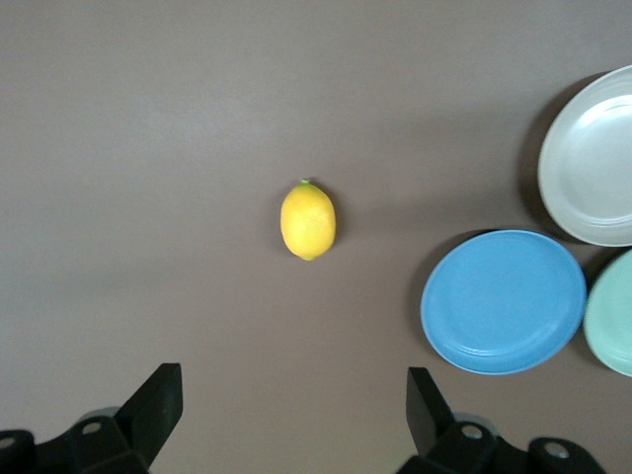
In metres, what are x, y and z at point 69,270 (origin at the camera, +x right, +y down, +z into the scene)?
(-0.338, 0.039, 0.514)

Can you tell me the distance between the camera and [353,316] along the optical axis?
1.678 ft

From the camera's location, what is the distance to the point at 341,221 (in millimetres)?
475

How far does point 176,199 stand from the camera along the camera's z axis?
47.8 centimetres

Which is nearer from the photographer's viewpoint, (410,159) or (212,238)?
(410,159)

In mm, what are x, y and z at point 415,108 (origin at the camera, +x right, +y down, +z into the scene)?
(109, -151, 432)

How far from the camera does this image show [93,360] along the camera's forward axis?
55.5 centimetres

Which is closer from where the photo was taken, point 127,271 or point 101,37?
point 101,37

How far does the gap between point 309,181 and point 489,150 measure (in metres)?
0.212

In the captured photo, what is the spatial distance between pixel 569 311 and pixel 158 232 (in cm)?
53.0

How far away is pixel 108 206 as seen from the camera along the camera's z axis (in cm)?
48.5

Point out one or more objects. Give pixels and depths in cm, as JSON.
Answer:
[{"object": "yellow lemon", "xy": [307, 221], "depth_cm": 41.7}, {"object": "blue plate", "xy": [504, 301], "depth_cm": 48.8}]

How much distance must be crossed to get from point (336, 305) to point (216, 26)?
361 mm

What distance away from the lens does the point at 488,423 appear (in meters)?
0.549

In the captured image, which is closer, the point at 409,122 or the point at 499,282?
the point at 409,122

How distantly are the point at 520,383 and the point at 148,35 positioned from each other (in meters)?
0.645

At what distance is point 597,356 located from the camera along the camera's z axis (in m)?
0.480

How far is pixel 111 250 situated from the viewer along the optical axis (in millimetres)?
502
